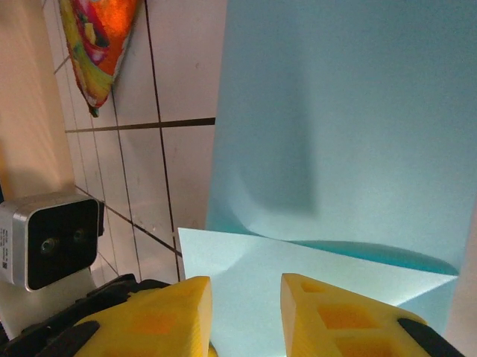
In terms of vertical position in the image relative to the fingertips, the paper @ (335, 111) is further up.
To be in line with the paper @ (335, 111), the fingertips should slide 3 centimeters right.
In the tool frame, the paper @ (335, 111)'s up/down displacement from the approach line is 5 centimeters up.
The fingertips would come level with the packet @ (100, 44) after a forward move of 17 centimeters.
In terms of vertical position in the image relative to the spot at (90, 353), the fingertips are further up.
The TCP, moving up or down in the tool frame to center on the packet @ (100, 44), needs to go 7 centimeters up.
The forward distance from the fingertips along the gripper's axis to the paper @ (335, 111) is 4 centimeters.
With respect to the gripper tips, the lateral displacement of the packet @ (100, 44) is 11 centimeters left.
